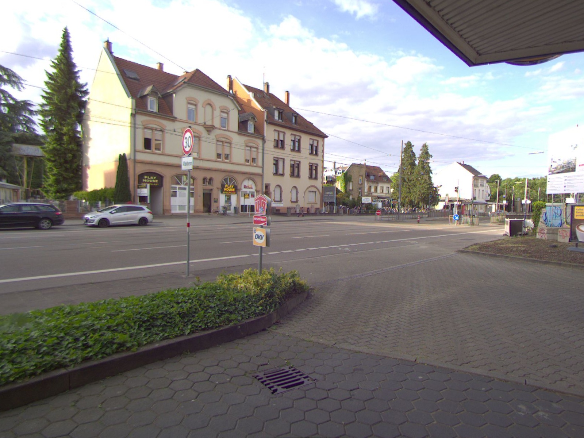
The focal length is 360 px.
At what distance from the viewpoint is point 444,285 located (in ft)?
24.6

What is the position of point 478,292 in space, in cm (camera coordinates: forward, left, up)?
(679, -362, -136)

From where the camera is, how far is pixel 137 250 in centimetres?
1234

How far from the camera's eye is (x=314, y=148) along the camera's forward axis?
2073 inches

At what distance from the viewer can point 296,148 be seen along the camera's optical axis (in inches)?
1964

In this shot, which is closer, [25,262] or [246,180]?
[25,262]

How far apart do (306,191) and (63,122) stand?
29.8 m

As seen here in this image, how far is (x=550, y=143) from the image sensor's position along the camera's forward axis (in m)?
18.2

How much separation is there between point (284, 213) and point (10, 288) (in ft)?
124

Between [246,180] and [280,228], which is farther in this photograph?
[246,180]

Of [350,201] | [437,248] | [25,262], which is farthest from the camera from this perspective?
[350,201]

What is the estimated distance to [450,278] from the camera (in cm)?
819

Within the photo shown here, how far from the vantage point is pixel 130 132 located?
33.1 meters

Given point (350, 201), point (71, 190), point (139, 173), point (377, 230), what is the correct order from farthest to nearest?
point (350, 201)
point (71, 190)
point (139, 173)
point (377, 230)

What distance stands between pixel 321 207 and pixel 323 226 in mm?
28273

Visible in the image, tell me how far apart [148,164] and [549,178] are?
31644 millimetres

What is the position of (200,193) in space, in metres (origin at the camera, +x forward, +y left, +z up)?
(38.74, 9.71, 2.65)

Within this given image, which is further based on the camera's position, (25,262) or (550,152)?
(550,152)

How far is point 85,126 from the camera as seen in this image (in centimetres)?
4003

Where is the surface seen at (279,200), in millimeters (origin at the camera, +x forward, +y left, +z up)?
(47570, 1562, 2322)

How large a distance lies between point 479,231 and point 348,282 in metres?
20.5

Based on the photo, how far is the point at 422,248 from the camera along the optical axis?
14791 mm

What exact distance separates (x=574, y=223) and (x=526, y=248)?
192 centimetres
